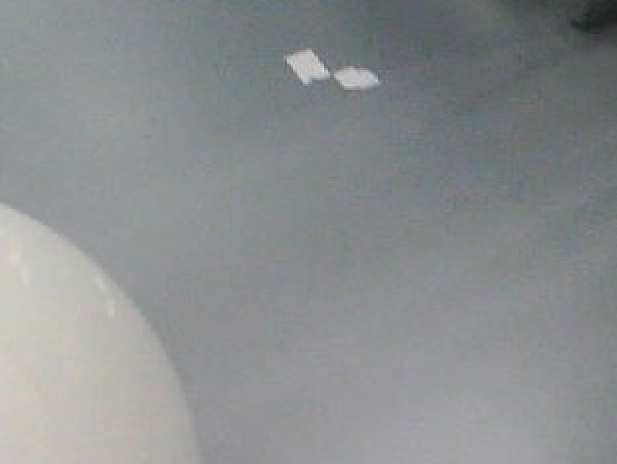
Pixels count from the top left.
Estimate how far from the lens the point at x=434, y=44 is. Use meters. 1.6
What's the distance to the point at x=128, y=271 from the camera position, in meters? 1.3
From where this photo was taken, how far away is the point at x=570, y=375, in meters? 1.2
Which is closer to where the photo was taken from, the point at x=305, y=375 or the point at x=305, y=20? point at x=305, y=375
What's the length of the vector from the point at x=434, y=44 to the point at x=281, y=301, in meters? 0.5
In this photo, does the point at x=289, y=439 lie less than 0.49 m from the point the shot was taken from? No.
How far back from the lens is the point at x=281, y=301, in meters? 1.3
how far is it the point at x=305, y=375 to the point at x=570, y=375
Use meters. 0.3
